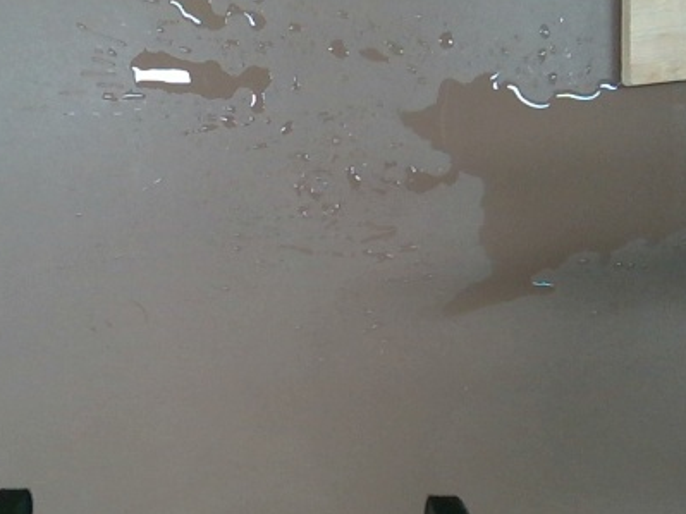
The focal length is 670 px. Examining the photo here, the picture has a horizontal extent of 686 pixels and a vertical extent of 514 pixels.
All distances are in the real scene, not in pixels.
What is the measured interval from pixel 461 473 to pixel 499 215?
0.827 feet

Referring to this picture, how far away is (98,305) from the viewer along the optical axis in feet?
1.934

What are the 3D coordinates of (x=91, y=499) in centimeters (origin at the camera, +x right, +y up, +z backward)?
(-24.8, -24.0, -62.8)

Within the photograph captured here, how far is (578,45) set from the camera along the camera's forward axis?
1.904 feet

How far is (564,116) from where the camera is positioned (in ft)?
1.941

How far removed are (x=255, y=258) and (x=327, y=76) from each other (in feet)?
0.552

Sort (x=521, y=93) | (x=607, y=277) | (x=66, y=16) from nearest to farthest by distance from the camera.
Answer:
1. (x=66, y=16)
2. (x=521, y=93)
3. (x=607, y=277)

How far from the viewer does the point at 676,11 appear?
569 mm

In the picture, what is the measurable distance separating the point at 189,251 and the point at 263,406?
163 millimetres

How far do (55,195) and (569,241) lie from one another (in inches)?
18.00

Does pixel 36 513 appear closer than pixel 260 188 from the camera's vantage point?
No

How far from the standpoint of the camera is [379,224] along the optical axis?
0.597 metres

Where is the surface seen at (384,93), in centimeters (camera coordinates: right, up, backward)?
(3.3, 13.7, -57.4)

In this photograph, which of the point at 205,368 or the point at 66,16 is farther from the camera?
the point at 205,368

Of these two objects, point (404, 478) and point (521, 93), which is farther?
point (404, 478)

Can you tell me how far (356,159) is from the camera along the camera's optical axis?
0.583 meters

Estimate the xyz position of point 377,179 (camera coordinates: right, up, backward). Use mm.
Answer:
(28, 67, -589)

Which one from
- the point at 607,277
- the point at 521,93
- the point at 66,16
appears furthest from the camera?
the point at 607,277

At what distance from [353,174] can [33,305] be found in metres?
0.314

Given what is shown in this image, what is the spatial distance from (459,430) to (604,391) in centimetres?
13.9

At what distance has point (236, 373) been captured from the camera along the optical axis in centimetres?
61.4

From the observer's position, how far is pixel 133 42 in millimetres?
547

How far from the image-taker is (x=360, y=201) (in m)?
0.591
